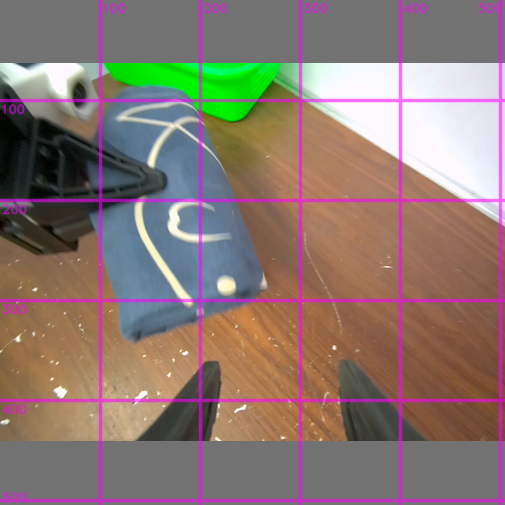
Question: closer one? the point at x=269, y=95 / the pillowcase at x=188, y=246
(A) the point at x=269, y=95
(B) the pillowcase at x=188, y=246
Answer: (B)

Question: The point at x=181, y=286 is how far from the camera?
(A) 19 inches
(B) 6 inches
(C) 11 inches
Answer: (B)

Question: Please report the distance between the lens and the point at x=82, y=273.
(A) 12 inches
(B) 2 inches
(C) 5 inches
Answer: (A)

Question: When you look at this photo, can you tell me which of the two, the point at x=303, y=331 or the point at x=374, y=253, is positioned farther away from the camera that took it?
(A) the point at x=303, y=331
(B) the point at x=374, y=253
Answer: (B)

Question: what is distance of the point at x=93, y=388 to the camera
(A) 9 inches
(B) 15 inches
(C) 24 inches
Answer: (A)

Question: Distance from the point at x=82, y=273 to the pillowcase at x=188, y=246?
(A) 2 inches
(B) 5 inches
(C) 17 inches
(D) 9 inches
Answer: (D)

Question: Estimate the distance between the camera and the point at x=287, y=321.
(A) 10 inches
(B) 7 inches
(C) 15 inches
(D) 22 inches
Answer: (A)

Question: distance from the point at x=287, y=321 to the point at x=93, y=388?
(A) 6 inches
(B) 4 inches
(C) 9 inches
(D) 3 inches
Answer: (C)

